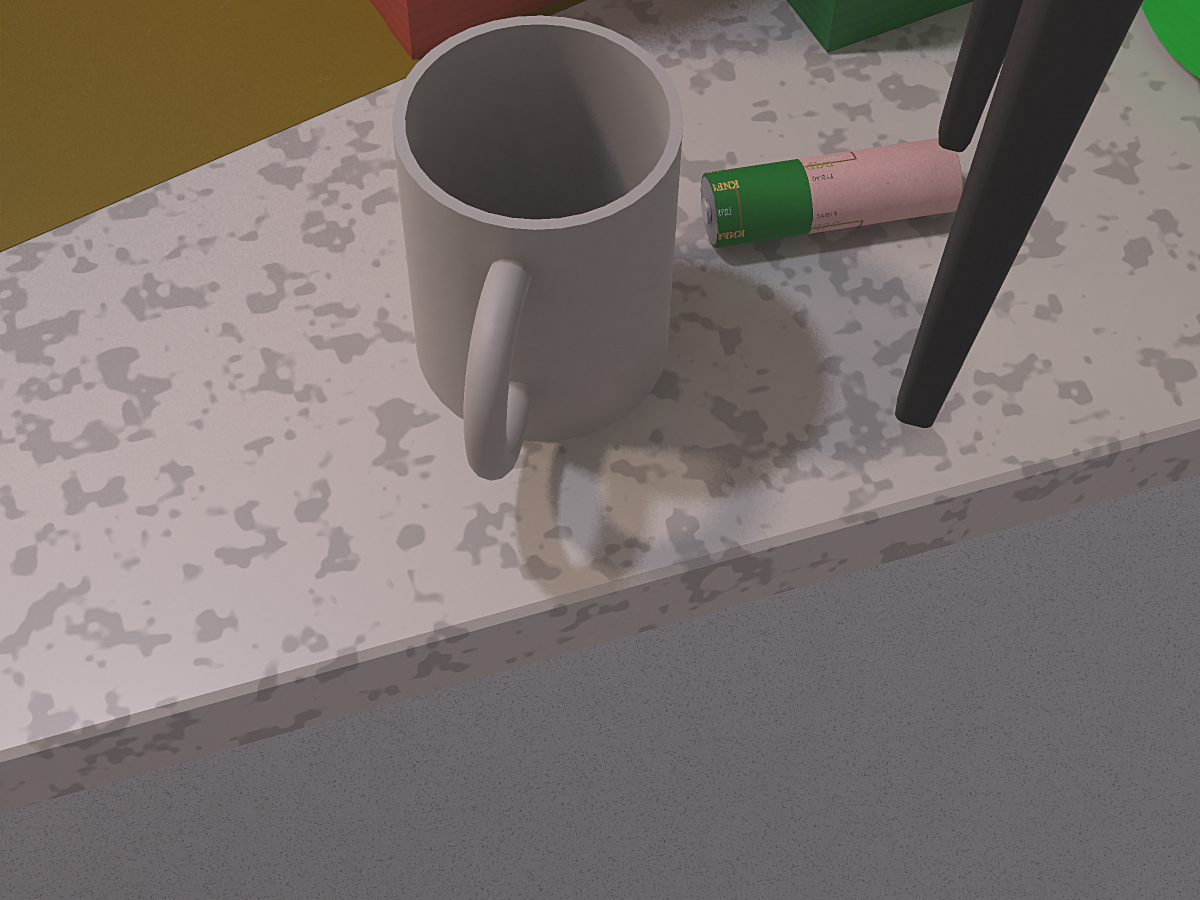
**What's the as-the-crow-flies distance from the mug @ (x=566, y=278) to the battery @ (x=830, y=192)? Round it.**
11cm

**Out of the mug @ (x=566, y=278) and the battery @ (x=830, y=192), which one is the farther away?**
The battery

**Check whether the distance from the camera to the spot at pixel (x=458, y=412) is below 100cm.**
Yes

**Depth estimate for the spot at pixel (x=688, y=135), please. Round it.**
56cm

**is the spot at pixel (x=994, y=206) behind the spot at pixel (x=818, y=397) depth-wise**
No

